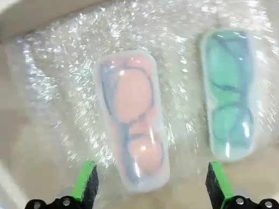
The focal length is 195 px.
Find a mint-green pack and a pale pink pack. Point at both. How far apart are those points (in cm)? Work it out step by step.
Mint-green pack: pixel (230, 94), depth: about 20.4 cm
Pale pink pack: pixel (132, 118), depth: about 22.3 cm
Offset in the image plane: about 11.2 cm
Depth offset = 22.3 - 20.4 = 1.9 cm
Straight-line distance = sqrt(offset in the image plane^2 + depth offset^2) = sqrt(11.2^2 + 1.9^2) = 11.4 cm
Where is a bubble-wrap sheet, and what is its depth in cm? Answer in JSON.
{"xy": [160, 35], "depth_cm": 19.1}
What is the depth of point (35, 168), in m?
0.161
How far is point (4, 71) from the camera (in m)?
0.136
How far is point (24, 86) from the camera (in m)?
0.171
